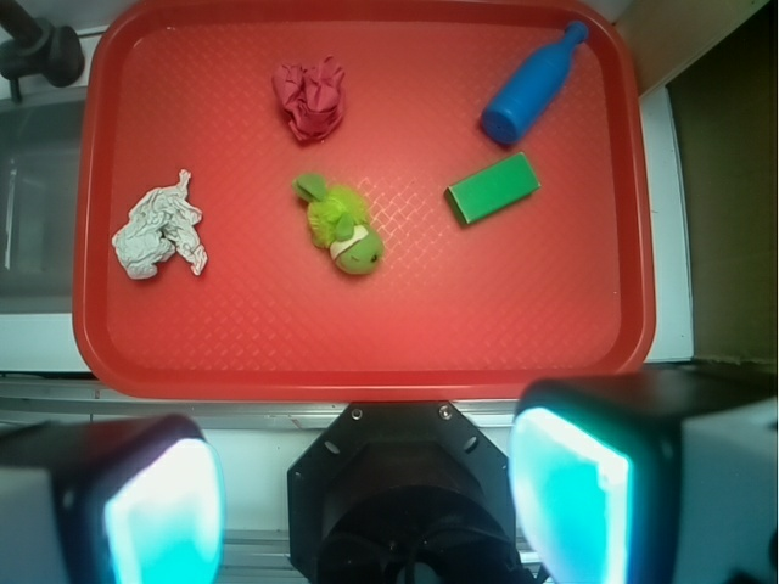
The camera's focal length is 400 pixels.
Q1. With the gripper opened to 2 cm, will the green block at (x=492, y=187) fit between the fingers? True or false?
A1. False

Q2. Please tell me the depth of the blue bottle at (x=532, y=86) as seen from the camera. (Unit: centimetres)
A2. Roughly 27.4 cm from the viewpoint.

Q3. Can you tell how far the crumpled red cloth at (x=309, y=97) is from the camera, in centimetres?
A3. The crumpled red cloth at (x=309, y=97) sits about 26.9 cm away.

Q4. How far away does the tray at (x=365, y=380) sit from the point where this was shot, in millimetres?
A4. 278 mm.

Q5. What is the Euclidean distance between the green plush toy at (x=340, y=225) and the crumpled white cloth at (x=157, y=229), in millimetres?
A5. roughly 133 mm

